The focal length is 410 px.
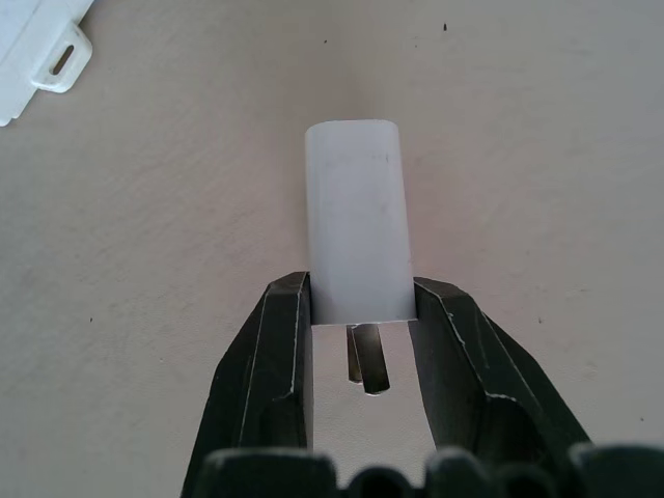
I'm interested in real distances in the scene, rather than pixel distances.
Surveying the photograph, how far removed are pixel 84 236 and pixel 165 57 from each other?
6.5cm

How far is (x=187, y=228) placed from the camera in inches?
5.25

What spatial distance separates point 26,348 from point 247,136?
9.9 cm

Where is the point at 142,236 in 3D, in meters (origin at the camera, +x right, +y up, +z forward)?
(-0.060, 0.004, 0.133)

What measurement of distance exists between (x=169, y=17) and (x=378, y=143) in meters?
0.09

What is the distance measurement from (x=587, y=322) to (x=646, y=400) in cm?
3.0

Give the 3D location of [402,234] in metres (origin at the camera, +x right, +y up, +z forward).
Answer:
(0.017, 0.003, 0.091)

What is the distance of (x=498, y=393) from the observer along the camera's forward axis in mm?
60

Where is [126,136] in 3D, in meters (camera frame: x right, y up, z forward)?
(-0.066, 0.037, 0.135)

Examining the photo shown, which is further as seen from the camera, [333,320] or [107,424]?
[107,424]

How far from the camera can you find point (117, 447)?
0.427ft

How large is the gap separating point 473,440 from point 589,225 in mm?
98

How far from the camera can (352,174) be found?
9.3cm

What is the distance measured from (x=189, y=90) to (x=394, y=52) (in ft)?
0.23

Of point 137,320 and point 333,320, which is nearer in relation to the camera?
point 333,320

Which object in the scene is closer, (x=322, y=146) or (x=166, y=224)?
(x=322, y=146)

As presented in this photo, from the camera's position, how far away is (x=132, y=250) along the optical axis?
0.13 meters

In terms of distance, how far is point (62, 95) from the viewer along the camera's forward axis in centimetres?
13.6

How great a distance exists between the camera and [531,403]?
6.0cm

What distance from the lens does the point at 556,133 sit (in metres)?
0.13

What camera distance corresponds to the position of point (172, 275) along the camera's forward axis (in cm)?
13.3
